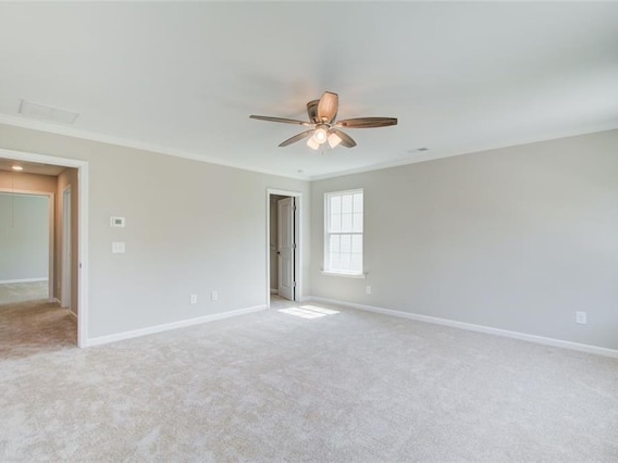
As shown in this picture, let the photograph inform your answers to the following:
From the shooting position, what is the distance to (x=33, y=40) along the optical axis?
2.05 meters

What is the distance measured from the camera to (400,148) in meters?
4.34

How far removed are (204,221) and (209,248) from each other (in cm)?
42

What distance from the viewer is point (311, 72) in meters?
2.34

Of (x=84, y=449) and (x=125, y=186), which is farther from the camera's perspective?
(x=125, y=186)

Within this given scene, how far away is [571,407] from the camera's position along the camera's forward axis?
2353 mm

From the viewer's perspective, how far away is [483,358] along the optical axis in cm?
332

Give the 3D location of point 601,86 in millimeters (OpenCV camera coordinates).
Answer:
(2377, -1181, 2542)

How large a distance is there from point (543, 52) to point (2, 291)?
33.5ft

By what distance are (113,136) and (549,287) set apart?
5.49 metres

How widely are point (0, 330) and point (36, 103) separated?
3.27 meters

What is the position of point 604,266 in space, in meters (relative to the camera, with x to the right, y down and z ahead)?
(3.18, 0.38, 3.36)

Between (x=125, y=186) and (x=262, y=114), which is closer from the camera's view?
(x=262, y=114)

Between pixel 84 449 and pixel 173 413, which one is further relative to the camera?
pixel 173 413

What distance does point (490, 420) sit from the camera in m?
2.20

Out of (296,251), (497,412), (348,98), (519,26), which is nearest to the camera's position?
(519,26)

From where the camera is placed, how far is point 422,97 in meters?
2.76

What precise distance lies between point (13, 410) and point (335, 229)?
4790 mm

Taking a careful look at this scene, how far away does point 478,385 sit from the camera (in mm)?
2717

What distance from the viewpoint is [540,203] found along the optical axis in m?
3.75

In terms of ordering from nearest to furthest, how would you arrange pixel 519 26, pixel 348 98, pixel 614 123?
pixel 519 26 < pixel 348 98 < pixel 614 123

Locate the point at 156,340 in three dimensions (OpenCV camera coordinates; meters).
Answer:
(-1.85, 1.33, 3.97)

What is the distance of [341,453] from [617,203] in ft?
12.2
